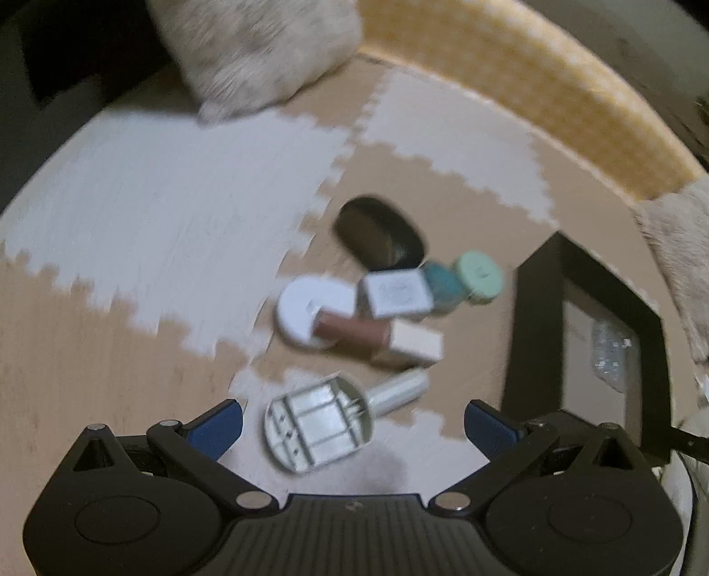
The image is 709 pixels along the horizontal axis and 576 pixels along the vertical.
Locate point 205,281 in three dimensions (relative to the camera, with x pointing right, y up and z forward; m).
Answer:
(-0.110, 0.007, 0.232)

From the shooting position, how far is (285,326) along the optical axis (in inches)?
8.46

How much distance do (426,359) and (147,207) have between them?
0.260 meters

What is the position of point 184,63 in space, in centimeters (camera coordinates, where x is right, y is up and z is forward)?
(-17.5, 24.3, 26.2)

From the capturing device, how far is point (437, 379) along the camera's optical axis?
240 millimetres

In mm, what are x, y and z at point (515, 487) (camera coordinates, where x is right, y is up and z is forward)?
(35, -42, 56)

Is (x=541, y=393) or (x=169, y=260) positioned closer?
(x=541, y=393)

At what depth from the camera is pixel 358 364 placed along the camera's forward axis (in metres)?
0.231

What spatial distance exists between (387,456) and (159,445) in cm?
16.5

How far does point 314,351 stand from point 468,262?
160mm

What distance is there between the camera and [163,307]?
0.699 feet

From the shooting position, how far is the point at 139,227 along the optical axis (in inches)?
9.38

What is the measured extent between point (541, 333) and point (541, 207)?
25.4 cm

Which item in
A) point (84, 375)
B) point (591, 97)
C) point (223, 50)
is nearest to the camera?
point (84, 375)

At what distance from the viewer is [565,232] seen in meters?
0.399

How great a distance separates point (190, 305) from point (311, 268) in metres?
0.096

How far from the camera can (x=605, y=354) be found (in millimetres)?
295

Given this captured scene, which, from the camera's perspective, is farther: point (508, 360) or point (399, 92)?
point (399, 92)

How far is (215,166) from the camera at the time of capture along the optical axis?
11.45 inches

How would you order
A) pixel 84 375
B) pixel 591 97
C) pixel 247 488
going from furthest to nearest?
pixel 591 97, pixel 84 375, pixel 247 488

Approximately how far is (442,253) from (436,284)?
0.209 ft

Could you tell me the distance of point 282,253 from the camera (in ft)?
0.854

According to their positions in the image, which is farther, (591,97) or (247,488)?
(591,97)
